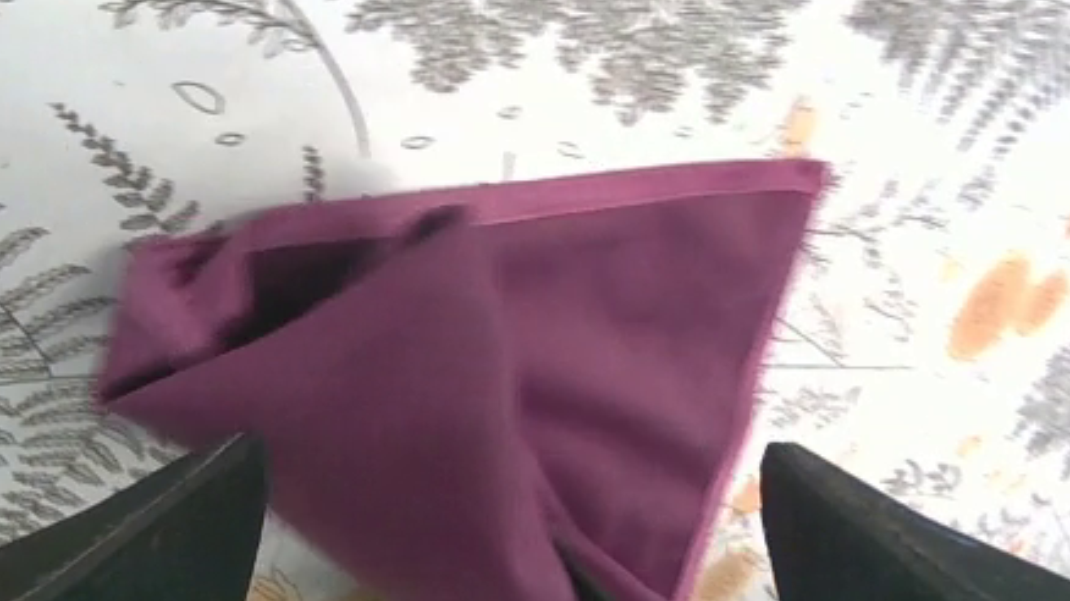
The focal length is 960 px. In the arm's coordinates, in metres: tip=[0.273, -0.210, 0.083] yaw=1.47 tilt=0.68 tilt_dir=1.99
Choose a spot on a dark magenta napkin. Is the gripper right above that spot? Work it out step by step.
Dark magenta napkin: pixel (484, 375)
Where the gripper would land: (418, 377)
Gap right in the image: about 0.011 m
Gap up in the image: about -0.002 m
Image right, in the arm's axes = (cos(yaw), sin(yaw)) = (cos(1.47), sin(1.47)) = (0.101, 0.995)
Image up, in the arm's axes = (-sin(yaw), cos(yaw)) = (-0.995, 0.101)
Move = gap right * image right + gap up * image up = 0.011 * (0.101, 0.995) + (-0.002) * (-0.995, 0.101) = (0.003, 0.011) m
Target = tip + move = (0.273, -0.210) + (0.003, 0.011) = (0.276, -0.199) m
Distance to move = sqrt(0.003^2 + 0.011^2) = 0.011 m
Lined up (within 0.02 m)? 0.011 < 0.02, so yes
